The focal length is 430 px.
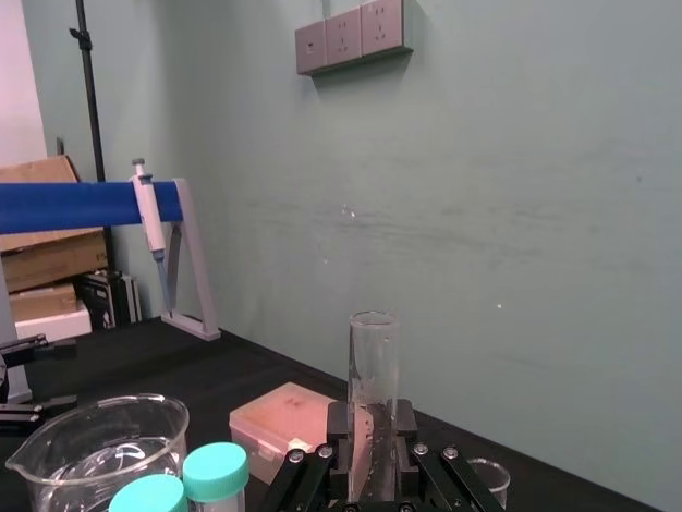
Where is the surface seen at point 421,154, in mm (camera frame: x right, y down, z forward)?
(144, -183, 771)

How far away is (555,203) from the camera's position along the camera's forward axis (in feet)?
2.068

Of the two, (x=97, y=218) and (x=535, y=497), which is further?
(x=97, y=218)

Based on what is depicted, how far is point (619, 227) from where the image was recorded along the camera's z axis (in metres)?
0.578

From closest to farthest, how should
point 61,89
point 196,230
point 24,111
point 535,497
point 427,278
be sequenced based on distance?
point 535,497 < point 196,230 < point 427,278 < point 61,89 < point 24,111

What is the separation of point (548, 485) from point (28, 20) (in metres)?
2.949

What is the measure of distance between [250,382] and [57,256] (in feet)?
4.880

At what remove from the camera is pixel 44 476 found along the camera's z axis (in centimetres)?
25.8

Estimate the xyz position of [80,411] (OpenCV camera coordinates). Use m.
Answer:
(-0.178, 0.106, 0.290)

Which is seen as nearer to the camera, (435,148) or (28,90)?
(435,148)

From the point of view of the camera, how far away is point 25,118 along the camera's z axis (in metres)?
2.321

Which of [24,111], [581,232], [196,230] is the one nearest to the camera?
[581,232]

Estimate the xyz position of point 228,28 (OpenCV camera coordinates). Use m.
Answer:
(-0.286, -0.577, 1.093)

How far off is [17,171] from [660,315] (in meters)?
1.934

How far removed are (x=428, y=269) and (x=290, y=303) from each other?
1.404ft

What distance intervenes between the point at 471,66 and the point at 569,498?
0.606 meters

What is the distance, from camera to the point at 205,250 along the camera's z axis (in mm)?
1340

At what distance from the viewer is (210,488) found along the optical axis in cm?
21.7

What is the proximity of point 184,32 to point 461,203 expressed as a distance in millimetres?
987

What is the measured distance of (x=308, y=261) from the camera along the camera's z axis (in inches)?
40.15

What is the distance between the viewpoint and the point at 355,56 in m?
0.791

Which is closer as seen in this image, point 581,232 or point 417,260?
point 581,232

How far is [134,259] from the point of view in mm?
1768
